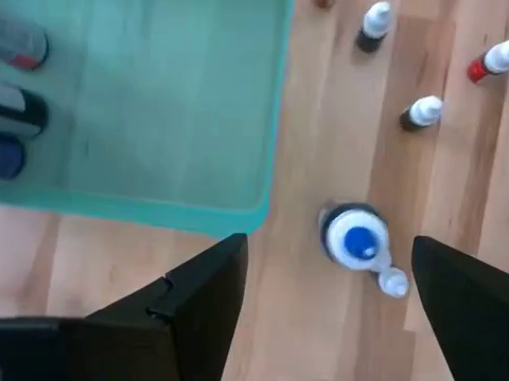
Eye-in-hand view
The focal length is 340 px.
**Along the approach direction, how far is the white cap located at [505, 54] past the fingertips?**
134 mm

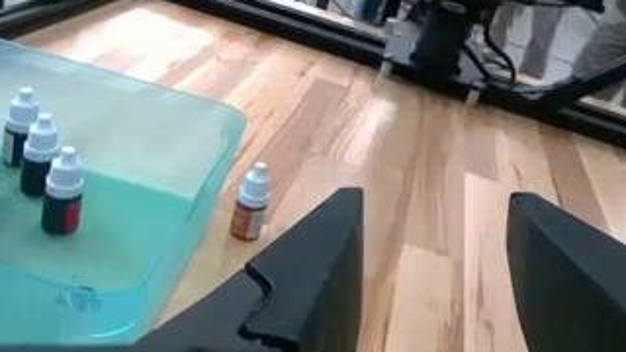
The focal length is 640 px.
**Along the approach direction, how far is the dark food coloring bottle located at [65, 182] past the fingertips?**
198 mm

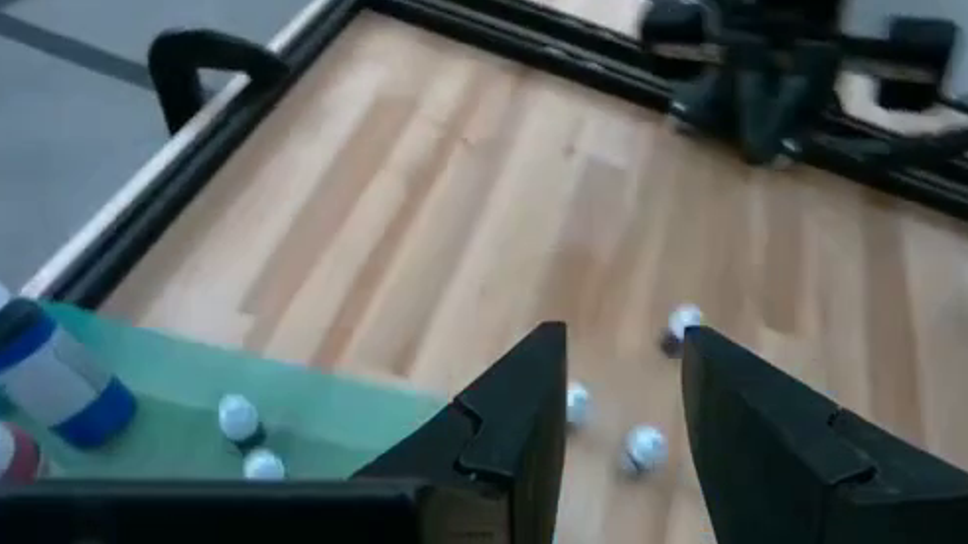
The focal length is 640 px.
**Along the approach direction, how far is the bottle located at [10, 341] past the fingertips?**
153 mm

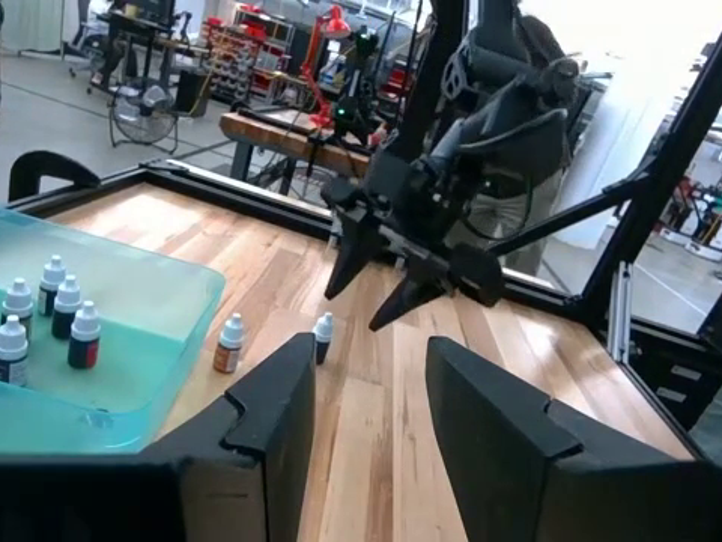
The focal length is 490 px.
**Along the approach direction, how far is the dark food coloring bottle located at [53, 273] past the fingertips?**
249 mm

